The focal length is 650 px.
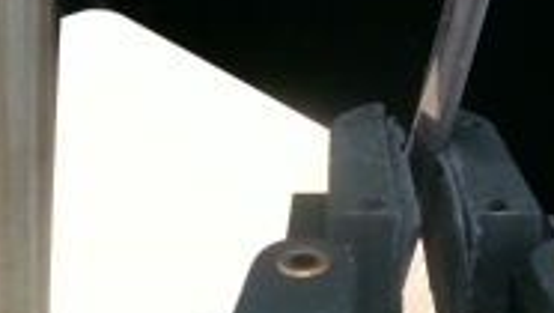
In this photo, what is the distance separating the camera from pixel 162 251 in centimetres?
39.0

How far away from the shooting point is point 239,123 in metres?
0.505

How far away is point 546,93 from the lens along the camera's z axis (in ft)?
3.589

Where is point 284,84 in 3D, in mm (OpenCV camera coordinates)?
(19, -149, 1337)

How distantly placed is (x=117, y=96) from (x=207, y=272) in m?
0.177

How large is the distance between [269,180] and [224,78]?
12.4cm

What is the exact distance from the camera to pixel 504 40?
3.593 feet

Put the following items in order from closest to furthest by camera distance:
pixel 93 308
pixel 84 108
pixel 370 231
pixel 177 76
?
pixel 370 231 < pixel 93 308 < pixel 84 108 < pixel 177 76

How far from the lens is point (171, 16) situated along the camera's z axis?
4.715ft

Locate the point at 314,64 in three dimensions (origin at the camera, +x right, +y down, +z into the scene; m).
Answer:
(0.076, -0.183, 1.270)

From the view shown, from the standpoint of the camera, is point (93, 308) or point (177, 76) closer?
point (93, 308)

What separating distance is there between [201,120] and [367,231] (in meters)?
0.426

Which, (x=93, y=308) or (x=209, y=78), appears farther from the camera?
(x=209, y=78)

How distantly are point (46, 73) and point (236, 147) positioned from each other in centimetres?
35.8

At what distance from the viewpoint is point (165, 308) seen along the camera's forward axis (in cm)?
36.1

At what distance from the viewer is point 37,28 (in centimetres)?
11.4

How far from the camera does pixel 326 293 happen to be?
6.5 centimetres

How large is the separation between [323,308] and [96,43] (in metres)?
0.519

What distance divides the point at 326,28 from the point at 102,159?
843mm

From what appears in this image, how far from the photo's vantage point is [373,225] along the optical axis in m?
0.077

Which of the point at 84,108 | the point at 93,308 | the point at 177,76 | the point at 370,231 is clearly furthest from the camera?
the point at 177,76

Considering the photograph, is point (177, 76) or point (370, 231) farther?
point (177, 76)

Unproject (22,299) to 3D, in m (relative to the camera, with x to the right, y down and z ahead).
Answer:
(-0.057, 0.032, 0.154)
